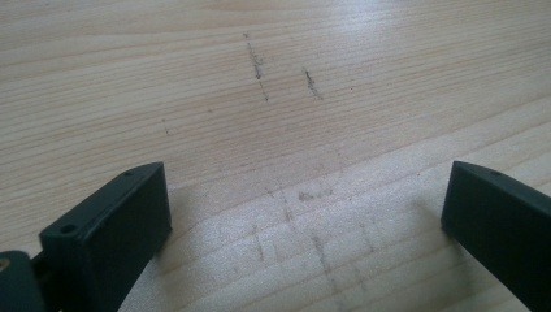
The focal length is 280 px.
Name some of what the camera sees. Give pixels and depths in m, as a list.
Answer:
- table (273,78): 0.125 m

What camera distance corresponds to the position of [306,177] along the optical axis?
10.4 centimetres

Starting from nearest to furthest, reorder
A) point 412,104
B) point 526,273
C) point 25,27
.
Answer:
point 526,273
point 412,104
point 25,27

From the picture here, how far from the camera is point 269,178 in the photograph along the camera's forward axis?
0.342ft

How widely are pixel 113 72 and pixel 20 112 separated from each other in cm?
4.1

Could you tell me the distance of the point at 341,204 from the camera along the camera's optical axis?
10.0cm

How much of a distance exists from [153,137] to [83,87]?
0.044 m

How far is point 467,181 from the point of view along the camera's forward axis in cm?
7.5

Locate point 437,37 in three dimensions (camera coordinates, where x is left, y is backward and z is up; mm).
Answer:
(-79, -135, 57)

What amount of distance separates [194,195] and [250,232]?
24mm

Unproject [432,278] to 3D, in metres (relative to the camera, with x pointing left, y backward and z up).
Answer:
(-0.050, -0.089, -0.039)

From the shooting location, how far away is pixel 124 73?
12.7 centimetres

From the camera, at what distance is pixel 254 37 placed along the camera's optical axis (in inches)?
5.36

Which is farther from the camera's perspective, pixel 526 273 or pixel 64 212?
pixel 64 212

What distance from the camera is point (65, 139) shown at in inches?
4.41

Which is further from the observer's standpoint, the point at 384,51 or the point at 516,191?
the point at 384,51

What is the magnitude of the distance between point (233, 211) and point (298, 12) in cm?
10.6

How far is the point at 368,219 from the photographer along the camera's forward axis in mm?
97
